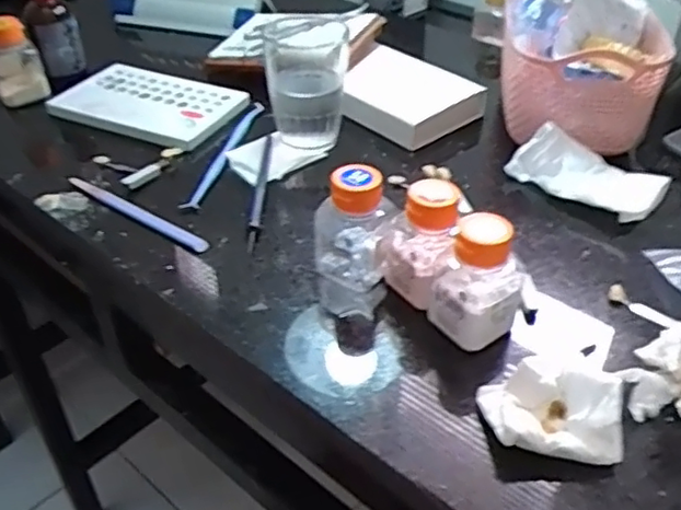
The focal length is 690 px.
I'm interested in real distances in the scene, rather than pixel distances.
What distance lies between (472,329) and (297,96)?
0.248 metres

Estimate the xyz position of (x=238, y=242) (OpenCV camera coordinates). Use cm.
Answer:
(-7.1, -0.9, 48.2)

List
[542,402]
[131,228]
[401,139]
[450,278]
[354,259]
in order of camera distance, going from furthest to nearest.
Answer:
[401,139] → [131,228] → [354,259] → [450,278] → [542,402]

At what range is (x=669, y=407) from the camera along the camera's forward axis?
359 mm

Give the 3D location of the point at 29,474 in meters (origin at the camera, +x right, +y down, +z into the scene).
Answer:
(-0.543, 0.383, 1.211)

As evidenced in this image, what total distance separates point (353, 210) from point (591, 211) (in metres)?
0.194

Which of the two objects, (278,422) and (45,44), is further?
(45,44)

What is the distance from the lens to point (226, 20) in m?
0.758

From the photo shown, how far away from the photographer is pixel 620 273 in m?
0.444

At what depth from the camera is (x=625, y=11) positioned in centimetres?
59.2

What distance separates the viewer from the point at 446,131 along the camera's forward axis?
22.94 inches

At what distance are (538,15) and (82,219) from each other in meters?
0.428

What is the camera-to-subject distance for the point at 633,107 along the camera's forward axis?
51.6 cm

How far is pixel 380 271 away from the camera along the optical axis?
43.9 centimetres

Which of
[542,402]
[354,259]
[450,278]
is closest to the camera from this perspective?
[542,402]

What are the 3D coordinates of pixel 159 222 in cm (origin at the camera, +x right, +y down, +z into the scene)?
(-12.9, -2.3, 49.6)

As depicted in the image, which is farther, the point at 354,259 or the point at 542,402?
the point at 354,259

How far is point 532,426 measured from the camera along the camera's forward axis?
33.3 centimetres

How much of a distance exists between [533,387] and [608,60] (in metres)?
0.275

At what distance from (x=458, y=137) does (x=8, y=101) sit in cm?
41.6

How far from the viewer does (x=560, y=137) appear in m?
0.521

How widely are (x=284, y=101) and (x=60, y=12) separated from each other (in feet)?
0.923

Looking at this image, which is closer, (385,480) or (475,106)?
(385,480)
